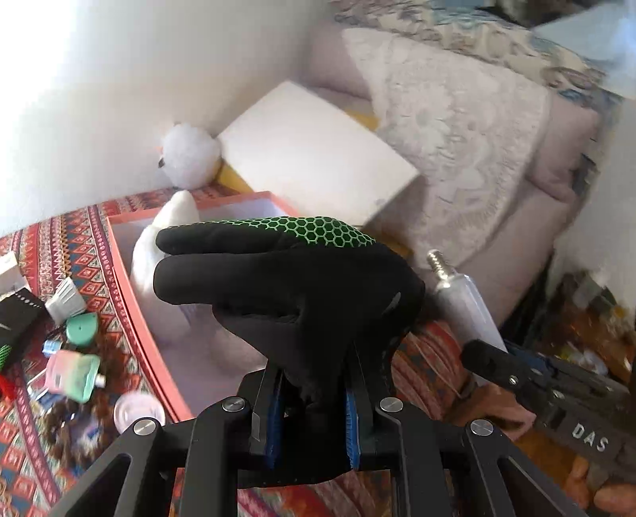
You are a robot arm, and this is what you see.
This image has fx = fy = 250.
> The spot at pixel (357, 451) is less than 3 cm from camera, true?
no
